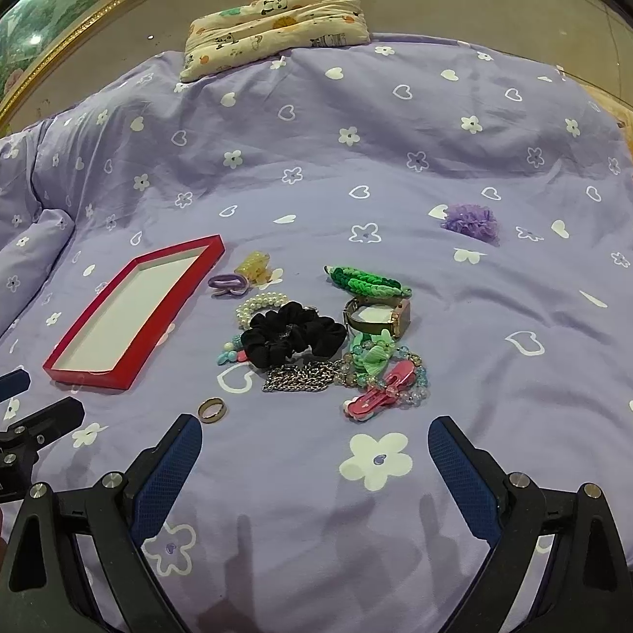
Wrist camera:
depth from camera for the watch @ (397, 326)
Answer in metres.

Around 0.242 m.

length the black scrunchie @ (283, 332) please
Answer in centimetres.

Around 8.6 cm.

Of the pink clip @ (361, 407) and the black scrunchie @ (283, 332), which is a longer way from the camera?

The black scrunchie.

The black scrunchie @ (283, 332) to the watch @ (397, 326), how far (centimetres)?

Around 9.7 cm.

